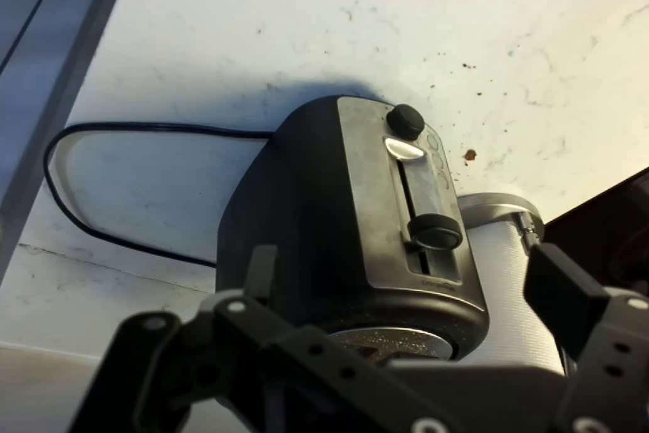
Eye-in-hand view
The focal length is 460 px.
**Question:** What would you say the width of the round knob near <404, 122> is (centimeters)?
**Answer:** Around 2.7 cm, I'd say.

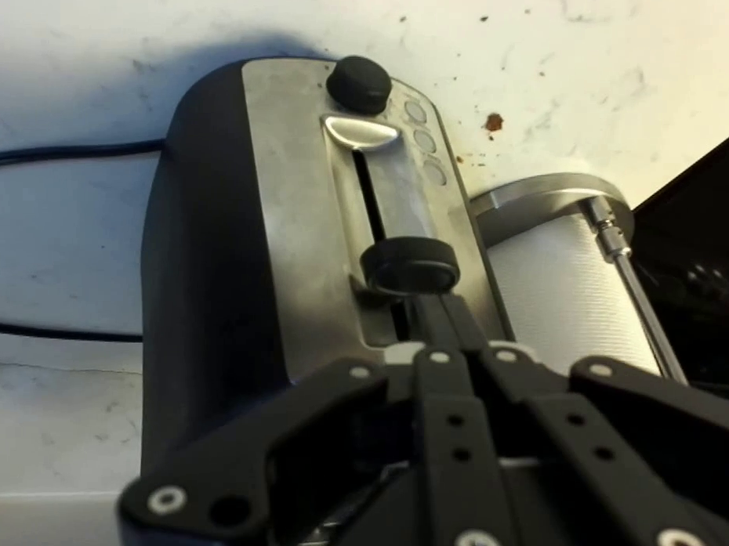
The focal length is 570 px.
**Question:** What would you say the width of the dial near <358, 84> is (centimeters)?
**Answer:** Around 2.8 cm, I'd say.

